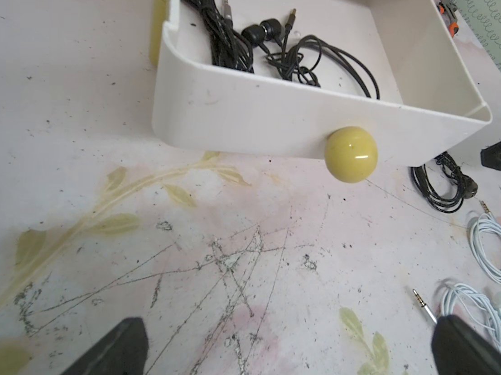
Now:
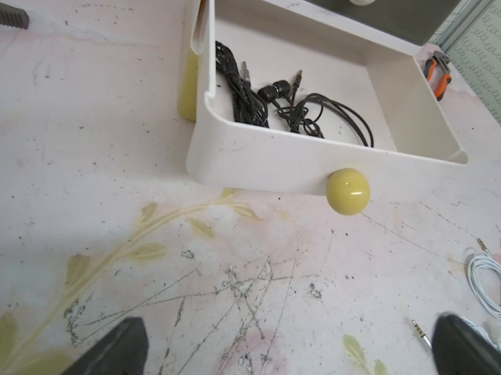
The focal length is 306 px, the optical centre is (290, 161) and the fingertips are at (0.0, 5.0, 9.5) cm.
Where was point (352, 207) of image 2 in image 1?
[356, 173]
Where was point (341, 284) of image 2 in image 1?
[338, 254]
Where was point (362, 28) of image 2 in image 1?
out of view
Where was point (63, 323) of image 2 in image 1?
[14, 310]
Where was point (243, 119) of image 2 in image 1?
[223, 65]
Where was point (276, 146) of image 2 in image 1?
[263, 97]
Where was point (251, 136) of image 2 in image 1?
[229, 85]
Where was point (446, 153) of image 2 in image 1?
[465, 109]
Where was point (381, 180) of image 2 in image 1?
[389, 140]
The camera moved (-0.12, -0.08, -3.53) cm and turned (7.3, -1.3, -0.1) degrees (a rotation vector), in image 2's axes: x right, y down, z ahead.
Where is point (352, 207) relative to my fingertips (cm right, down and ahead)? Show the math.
In image 1: (356, 173)
Lens distortion: small
Without the rotation = (356, 173) rotated by (-7.3, 1.3, 0.1) degrees = (364, 213)
Parallax in x = 364 - 352 = 12 px
Pixels from centre = 364 - 290 = 74 px
Depth = (focal length * move right - pixels from centre * move ahead) / parallax = (306 * (-0.12) - 74 * (-3.53)) / 12 = (-36.72 - (-261.22)) / 12 = 224.5 / 12 = 18.7 cm
Right of the camera ~ 3.8 cm
Down from the camera ~ 2.6 cm
From the fingertips = (right, down, depth) - fingertips = (3.8, 2.6, 18.7) - (0.0, 5.0, 9.5) = (3.8, -2.4, 9.2) cm
Between the fingers? no
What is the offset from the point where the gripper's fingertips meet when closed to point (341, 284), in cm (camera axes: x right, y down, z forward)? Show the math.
In image 1: (338, 254)
Lens distortion: small, but non-square pixels can throw off triangulation
Depth ~ 28.0 cm
Right of the camera ~ 4.7 cm
Down from the camera ~ 10.6 cm
From the fingertips = (right, down, depth) - fingertips = (4.7, 10.6, 28.0) - (0.0, 5.0, 9.5) = (4.7, 5.6, 18.5) cm
Between the fingers? no
